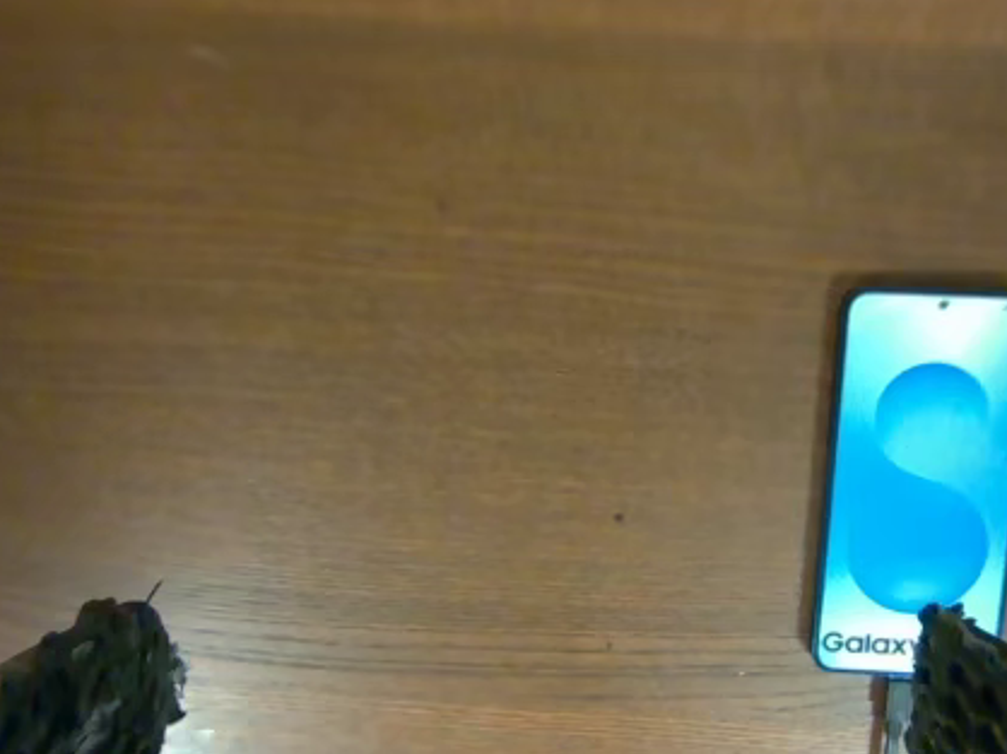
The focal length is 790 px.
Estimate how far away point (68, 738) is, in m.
0.075
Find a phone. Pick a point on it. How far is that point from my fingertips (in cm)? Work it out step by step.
Where the fingertips would meet: at (550, 651), depth ≈ 9.5 cm
Phone: at (938, 348), depth ≈ 30.5 cm
Forward = object depth − fingertip depth = 30.5 − 9.5 = 21.0 cm
Right of the fingertips ≈ 14.9 cm
Down from the fingertips ≈ -4.4 cm
Total distance = √(forward² + right² + down²) = √(21.0² + 14.9² + (-4.4)²) = 26.1 cm
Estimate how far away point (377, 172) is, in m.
0.309
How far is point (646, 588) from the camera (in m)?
0.330
